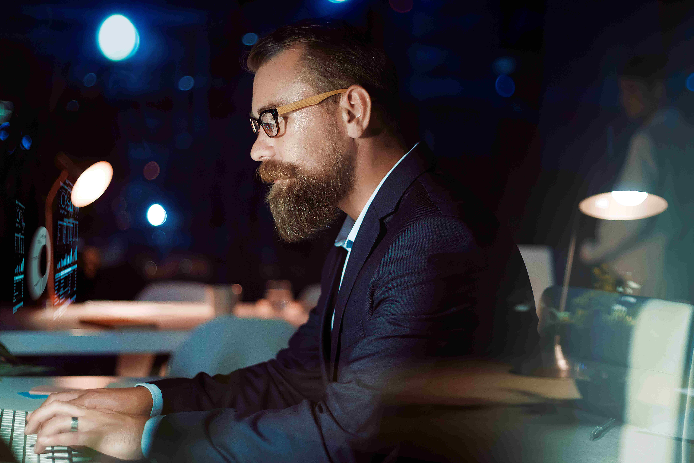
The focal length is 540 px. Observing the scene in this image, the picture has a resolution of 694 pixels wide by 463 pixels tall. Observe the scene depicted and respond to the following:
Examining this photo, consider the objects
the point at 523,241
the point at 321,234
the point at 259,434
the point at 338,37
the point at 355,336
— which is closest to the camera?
the point at 259,434

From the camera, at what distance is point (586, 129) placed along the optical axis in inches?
92.9

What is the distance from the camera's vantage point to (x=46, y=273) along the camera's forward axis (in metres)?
0.98

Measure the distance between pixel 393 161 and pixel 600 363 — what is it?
2.10 ft

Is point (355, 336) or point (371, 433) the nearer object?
point (371, 433)

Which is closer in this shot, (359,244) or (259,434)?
(259,434)

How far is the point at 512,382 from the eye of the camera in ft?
3.28

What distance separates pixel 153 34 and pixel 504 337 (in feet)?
3.15

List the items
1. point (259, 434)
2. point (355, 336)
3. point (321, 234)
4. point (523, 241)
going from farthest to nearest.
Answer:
point (523, 241) → point (321, 234) → point (355, 336) → point (259, 434)

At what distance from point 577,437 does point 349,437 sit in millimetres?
681

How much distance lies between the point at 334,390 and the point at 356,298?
0.60 feet

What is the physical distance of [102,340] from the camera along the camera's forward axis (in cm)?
157

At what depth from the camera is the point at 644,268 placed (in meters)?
1.52

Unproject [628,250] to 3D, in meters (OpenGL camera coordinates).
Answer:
(0.87, -0.06, -1.73)

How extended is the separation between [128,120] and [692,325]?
1.23 metres

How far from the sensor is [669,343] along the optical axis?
1021 mm

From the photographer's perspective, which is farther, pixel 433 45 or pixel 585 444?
pixel 433 45

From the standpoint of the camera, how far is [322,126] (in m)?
0.96

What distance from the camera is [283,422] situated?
702 millimetres

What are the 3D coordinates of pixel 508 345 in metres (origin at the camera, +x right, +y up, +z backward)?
(0.27, -0.19, -0.92)

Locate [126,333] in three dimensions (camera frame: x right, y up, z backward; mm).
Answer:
(-685, -315, -1652)

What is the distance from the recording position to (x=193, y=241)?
201cm

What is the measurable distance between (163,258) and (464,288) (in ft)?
5.75
